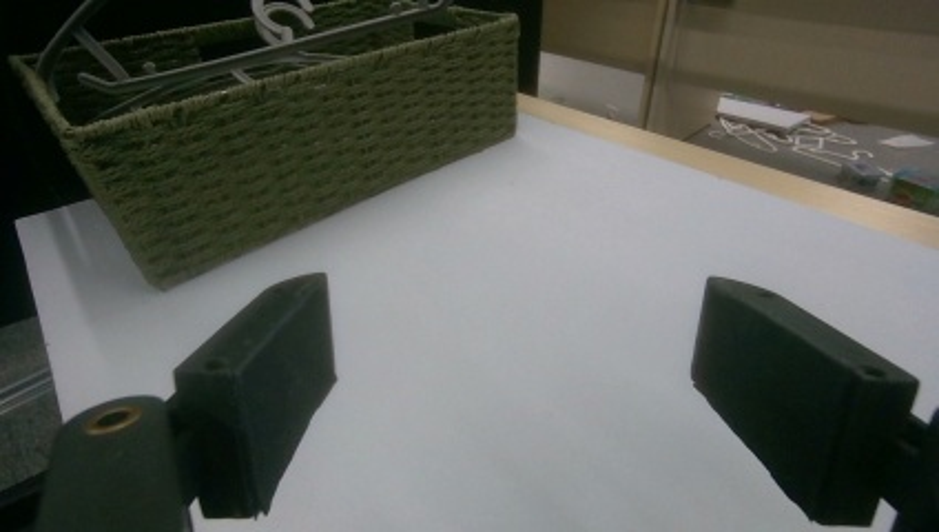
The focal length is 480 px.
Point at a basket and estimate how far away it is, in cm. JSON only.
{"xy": [215, 169], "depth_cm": 33.3}
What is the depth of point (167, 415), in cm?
6.4
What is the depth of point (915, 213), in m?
0.415
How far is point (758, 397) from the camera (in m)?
0.082
